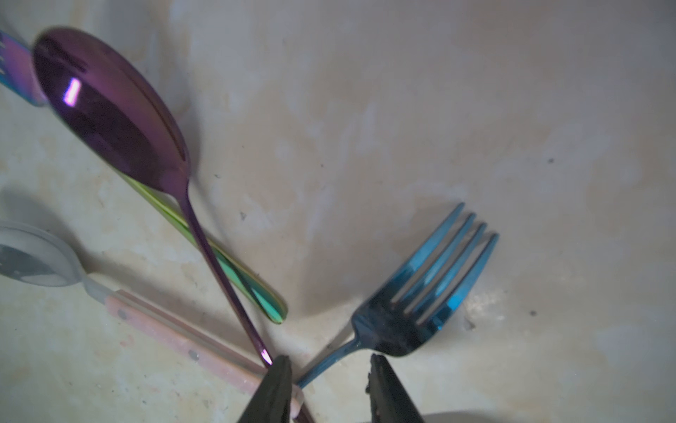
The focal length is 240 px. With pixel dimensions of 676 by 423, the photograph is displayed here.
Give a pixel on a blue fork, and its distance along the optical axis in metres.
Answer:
[412,311], 0.087 metres

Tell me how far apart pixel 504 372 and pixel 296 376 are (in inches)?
3.48

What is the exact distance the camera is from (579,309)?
76mm

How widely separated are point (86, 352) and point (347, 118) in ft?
0.784

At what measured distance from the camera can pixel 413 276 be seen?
0.086 metres

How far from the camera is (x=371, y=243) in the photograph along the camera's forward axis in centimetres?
8.8

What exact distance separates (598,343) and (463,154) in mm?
72

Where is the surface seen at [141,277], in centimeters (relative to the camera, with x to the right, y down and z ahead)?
(-10.7, 3.1, 13.1)

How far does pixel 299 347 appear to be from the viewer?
0.364 feet

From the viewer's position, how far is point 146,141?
0.084 m

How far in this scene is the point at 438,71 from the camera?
0.229 ft

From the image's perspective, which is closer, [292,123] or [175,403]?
[292,123]

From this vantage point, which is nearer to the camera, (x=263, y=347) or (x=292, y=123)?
(x=292, y=123)

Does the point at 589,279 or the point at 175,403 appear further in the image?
the point at 175,403

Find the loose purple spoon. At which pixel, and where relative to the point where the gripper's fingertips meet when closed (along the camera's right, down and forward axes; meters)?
(110, 110), offset (-0.076, -0.084, -0.016)

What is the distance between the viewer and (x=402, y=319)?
8.8 cm

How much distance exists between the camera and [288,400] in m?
0.083

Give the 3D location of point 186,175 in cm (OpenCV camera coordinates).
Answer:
(-5.9, -1.5, 9.4)

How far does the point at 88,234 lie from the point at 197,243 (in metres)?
0.086
